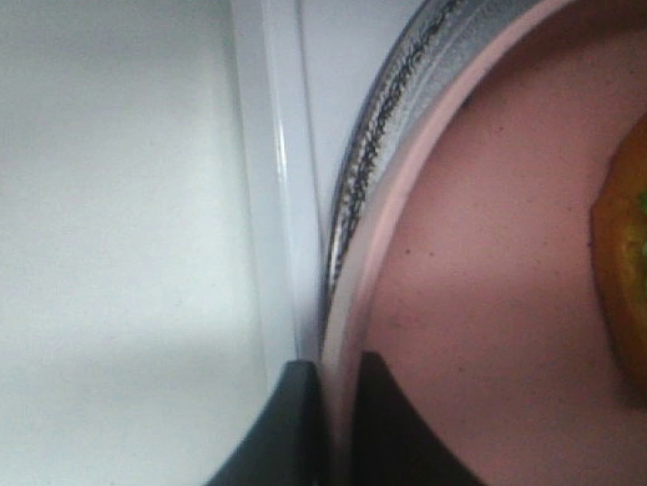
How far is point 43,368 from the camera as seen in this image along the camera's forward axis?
15.7 cm

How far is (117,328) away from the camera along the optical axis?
0.163 m

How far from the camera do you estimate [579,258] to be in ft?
0.484

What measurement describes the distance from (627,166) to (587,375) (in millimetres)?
50

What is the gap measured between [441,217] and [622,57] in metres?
0.060

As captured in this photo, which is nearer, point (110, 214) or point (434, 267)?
point (434, 267)

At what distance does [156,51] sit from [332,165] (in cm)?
6.3

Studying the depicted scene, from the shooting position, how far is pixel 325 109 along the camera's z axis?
5.62 inches

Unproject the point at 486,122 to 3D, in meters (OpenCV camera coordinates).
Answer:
(0.036, -0.027, 0.139)

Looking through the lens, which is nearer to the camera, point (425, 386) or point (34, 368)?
point (425, 386)

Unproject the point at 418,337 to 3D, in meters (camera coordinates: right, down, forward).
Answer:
(0.020, 0.020, 0.132)

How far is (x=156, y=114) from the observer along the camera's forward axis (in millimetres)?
168

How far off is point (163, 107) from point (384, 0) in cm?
6.4

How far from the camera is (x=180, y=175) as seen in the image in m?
0.169

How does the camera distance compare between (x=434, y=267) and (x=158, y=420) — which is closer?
(x=434, y=267)

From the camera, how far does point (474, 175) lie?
13.9 centimetres

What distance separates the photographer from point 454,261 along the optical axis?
0.136 meters

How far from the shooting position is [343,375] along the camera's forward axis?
10.2 centimetres

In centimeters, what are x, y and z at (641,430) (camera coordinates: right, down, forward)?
(7.6, 4.5, 15.0)

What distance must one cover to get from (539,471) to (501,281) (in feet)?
0.146

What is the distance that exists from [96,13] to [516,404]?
0.468 feet
